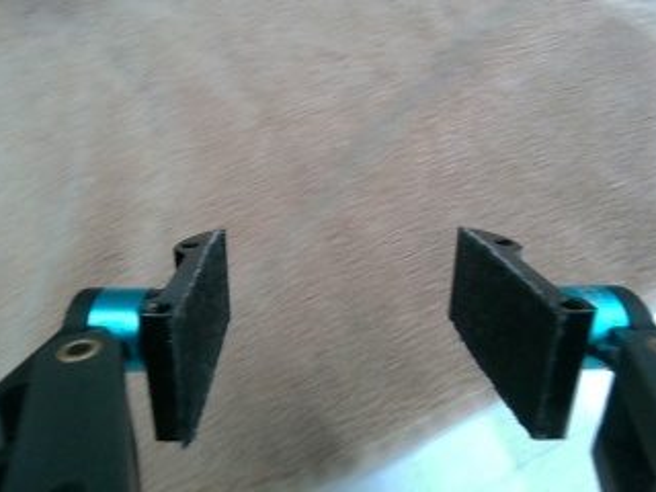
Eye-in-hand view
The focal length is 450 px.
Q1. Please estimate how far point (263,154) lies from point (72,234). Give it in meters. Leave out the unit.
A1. 0.088

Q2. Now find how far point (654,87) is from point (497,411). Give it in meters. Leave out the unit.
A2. 0.180

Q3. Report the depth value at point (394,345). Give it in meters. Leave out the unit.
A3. 0.154

